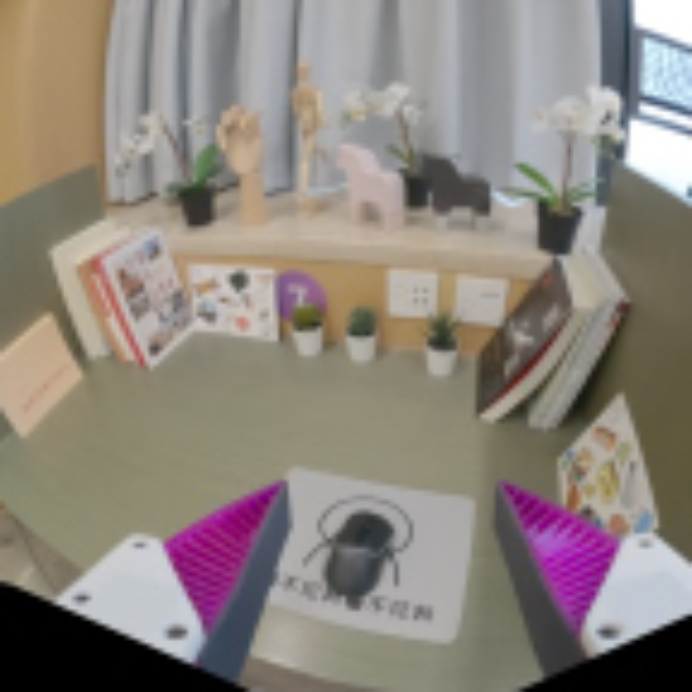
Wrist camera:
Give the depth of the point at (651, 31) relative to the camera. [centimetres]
63.3cm
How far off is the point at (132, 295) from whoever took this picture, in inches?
28.6in
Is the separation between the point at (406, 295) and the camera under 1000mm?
Yep
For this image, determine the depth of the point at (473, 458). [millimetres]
558mm
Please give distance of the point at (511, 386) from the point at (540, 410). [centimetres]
6.7cm
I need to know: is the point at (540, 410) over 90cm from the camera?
Nope
